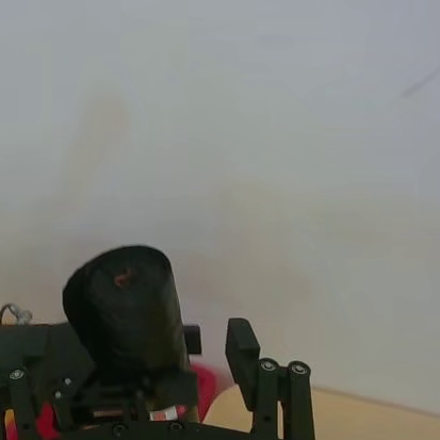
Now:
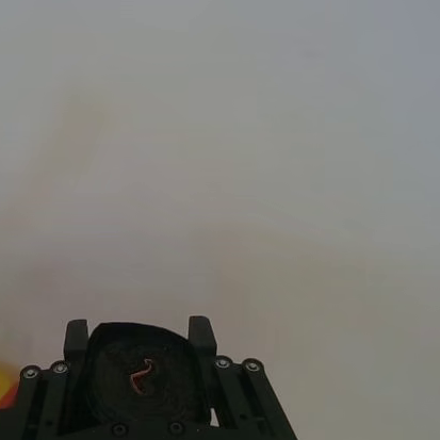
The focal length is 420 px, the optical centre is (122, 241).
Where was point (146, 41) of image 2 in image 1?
[146, 49]
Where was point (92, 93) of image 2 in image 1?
[109, 95]
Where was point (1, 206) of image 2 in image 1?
[49, 195]
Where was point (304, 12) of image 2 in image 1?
[260, 11]
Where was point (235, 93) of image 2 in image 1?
[218, 80]
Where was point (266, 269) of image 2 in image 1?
[263, 219]
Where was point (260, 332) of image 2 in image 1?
[266, 275]
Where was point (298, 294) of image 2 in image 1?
[291, 237]
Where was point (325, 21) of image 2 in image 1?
[277, 16]
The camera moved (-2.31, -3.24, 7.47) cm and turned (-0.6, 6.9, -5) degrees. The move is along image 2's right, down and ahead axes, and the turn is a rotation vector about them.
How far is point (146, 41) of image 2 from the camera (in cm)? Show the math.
Same point in image 1: (146, 49)
Lens distortion: small
Without the rotation = (146, 49) rotated by (0.6, -6.9, 5) degrees = (112, 45)
Parallax in x = 112 - 146 = -34 px
Pixels from centre = 112 - 122 = -10 px
Depth = (focal length * move right - pixels from centre * move ahead) / parallax = (420 * (-2.31) - (-10) * 7.47) / (-34) = (-970.2 - (-74.7)) / (-34) = -895.5 / (-34) = 26.3 cm
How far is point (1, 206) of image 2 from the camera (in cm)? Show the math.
Same point in image 1: (49, 195)
Lens distortion: small
Without the rotation = (49, 195) rotated by (0.6, -6.9, 5) degrees = (0, 181)
Parallax in y = 181 - 206 = -25 px
Pixels from centre = 181 - 241 = -60 px
Depth = (focal length * move down - pixels from centre * move ahead) / parallax = (420 * (-3.24) - (-60) * 7.47) / (-25) = (-1360.8 - (-448.2)) / (-25) = -912.6 / (-25) = 36.5 cm
